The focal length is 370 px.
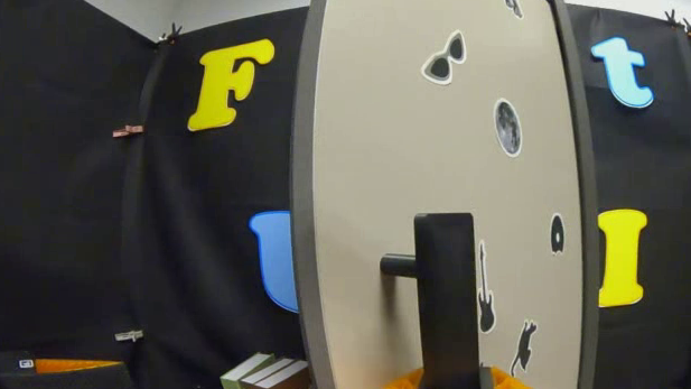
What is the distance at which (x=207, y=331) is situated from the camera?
0.715 meters

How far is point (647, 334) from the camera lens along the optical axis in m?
0.482

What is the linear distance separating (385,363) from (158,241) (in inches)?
28.96

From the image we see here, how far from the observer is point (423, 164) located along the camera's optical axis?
0.520ft

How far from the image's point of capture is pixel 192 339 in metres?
0.705

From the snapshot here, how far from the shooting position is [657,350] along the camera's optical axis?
47.0cm

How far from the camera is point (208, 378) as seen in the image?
0.693m

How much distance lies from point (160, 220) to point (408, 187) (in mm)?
731

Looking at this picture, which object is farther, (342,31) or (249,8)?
(249,8)

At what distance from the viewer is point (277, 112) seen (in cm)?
72.7

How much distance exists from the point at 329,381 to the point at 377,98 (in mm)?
129

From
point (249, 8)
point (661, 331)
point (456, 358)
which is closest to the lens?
point (456, 358)

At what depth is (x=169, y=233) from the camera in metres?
0.725

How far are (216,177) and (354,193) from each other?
671mm

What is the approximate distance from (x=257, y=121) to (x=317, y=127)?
648mm

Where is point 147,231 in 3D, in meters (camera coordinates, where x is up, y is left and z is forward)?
(-0.084, 0.459, 0.723)

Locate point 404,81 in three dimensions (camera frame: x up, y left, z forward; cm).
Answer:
(6.0, -2.5, 15.7)

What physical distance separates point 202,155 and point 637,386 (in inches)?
44.13

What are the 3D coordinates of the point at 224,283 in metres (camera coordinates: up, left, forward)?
(-0.206, 0.271, 0.727)

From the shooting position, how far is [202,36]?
78.7cm

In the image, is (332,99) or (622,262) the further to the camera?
(622,262)

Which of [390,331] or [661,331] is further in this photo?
[661,331]

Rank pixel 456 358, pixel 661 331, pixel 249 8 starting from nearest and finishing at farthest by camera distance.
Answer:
pixel 456 358, pixel 661 331, pixel 249 8
